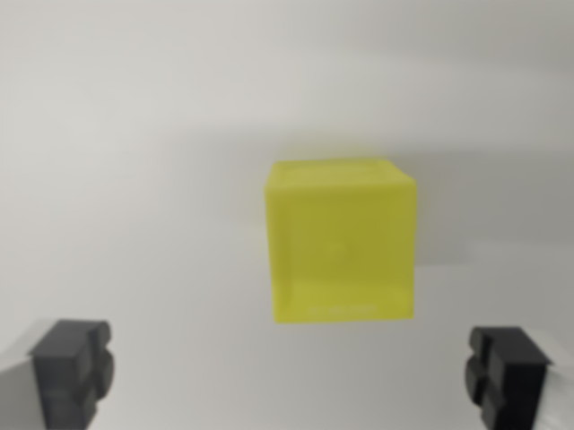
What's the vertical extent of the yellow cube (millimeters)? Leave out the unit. 51
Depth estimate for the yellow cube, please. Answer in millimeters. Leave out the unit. 171
